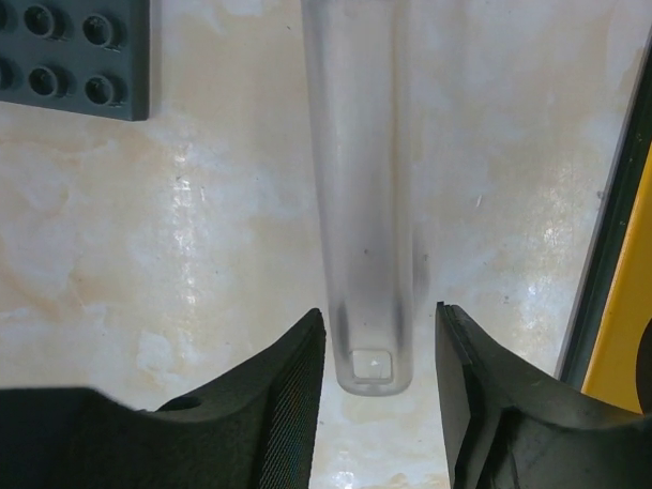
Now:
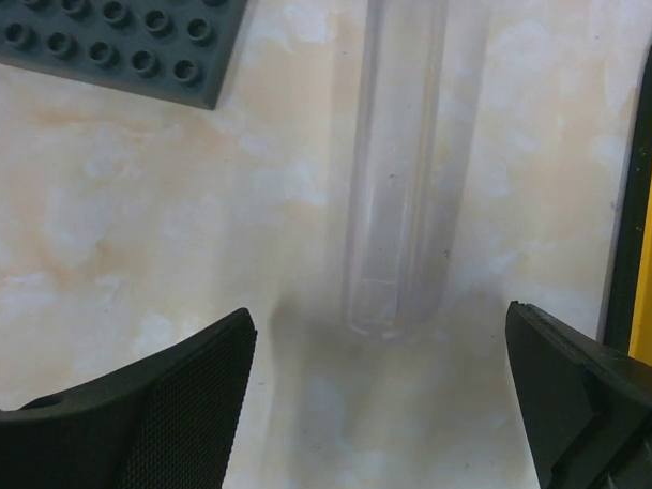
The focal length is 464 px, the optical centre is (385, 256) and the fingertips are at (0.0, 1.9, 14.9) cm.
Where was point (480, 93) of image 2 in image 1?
[458, 70]
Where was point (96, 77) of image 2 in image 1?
out of view
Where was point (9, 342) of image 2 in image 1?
[22, 367]
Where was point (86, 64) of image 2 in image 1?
out of view
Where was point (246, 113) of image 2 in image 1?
[186, 119]
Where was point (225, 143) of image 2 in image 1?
[171, 157]
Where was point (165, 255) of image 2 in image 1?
[142, 279]
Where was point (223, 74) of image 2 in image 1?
[146, 76]
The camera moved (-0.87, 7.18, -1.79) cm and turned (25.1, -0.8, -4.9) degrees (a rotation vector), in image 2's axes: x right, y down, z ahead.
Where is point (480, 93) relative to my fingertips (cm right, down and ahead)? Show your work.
Match in image 1: (458, 70)
Lens distortion: small
Without the rotation = (458, 70) rotated by (-25.1, 0.8, 4.9) degrees = (466, 289)
Shift in y = 289 - 93 = 196 px
Pixels from centre = 289 - 256 = 33 px
Depth = (focal length * move down - pixels from centre * move ahead) / shift = (464 * 7.18 - 33 * (-1.79)) / 196 = (3331.52 - (-59.07)) / 196 = 3390.59 / 196 = 17.3 cm
Right of the camera = (x - centre x) * depth / focal length = (480 - 385) * 17.3 / 464 = 3.5 cm
Down from the camera = (y - centre y) * depth / focal length = (93 - 256) * 17.3 / 464 = -6.1 cm
From the fingertips = (right, down, depth) - fingertips = (3.5, -6.1, 17.3) - (0.0, 1.9, 14.9) = (3.5, -8.0, 2.4) cm
Between the fingers? no
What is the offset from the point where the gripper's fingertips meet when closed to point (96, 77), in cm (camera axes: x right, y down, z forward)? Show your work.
Match in image 1: out of view, so can't triangulate
Estimated depth ~ 16.9 cm
Right of the camera ~ -10.7 cm
Down from the camera ~ -6.6 cm
From the fingertips = (right, down, depth) - fingertips = (-10.7, -6.6, 16.9) - (0.0, 1.9, 14.9) = (-10.7, -8.5, 2.0) cm
Between the fingers? no
